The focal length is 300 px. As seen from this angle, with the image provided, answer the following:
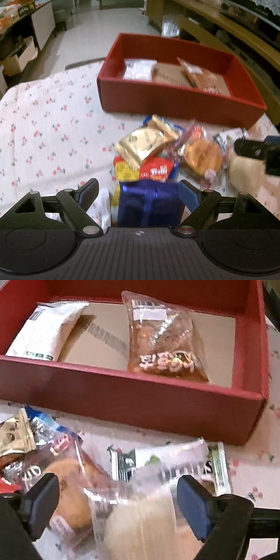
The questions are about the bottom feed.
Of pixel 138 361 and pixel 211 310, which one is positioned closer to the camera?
pixel 138 361

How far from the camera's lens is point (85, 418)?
0.907ft

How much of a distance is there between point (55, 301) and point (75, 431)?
216 mm

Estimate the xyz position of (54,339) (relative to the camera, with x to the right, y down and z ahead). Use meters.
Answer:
(-0.090, -0.086, 0.307)

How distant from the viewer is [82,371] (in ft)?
0.720

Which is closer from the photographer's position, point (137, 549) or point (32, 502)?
point (32, 502)

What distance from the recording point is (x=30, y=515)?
0.090m

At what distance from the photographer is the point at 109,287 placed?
1.172 ft

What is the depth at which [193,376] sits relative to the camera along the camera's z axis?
28.0 centimetres

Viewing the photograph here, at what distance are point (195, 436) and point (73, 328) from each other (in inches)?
7.78

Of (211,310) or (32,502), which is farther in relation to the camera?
(211,310)

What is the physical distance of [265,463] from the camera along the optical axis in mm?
241

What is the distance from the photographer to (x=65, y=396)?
0.256 m

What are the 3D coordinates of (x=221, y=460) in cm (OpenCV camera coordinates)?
(6.3, 3.1, 22.7)

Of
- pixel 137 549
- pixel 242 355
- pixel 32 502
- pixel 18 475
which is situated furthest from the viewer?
pixel 242 355

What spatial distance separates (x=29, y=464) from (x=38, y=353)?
131 mm

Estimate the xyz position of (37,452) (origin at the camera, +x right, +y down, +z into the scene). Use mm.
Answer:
(-80, 26, 228)

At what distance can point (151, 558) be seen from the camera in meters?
0.162

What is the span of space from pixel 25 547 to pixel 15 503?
0.035 metres

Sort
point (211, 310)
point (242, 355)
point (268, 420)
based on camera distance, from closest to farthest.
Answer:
point (268, 420), point (242, 355), point (211, 310)

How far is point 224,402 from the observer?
0.677 feet

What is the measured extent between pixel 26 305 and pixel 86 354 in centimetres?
11.3

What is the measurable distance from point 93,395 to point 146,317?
11.6 centimetres
